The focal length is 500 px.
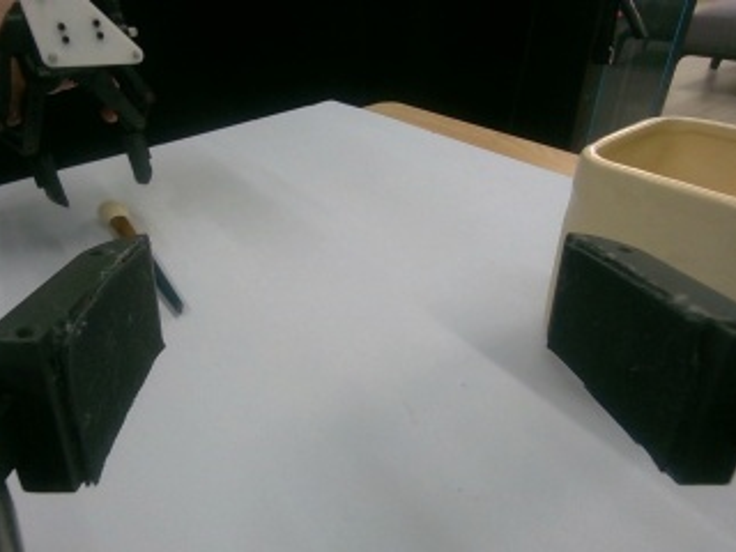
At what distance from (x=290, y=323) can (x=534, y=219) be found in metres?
0.218

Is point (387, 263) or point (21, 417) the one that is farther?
point (387, 263)

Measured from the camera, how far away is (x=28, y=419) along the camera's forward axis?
0.064 metres

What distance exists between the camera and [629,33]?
1691 mm

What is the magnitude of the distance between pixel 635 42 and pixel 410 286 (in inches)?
72.58

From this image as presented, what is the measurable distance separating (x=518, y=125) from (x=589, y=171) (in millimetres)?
1586

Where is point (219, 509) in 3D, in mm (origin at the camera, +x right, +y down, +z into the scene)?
(-63, 99, 206)

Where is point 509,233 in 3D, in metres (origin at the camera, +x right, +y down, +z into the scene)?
(0.106, -0.032, 0.393)

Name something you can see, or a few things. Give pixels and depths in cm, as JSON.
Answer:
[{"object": "cream square cup", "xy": [691, 208], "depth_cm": 19.6}]

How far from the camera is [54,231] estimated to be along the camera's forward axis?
41.3 cm

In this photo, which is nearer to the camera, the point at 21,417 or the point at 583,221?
the point at 21,417

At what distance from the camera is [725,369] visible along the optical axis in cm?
7.2

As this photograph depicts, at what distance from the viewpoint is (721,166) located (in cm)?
25.5

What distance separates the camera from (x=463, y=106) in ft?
4.762

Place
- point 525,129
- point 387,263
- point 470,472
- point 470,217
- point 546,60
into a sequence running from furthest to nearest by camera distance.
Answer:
point 525,129 > point 546,60 > point 470,217 > point 387,263 > point 470,472

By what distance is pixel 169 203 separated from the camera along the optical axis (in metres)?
0.454

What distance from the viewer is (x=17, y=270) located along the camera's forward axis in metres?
0.364

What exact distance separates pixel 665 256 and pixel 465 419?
111 millimetres
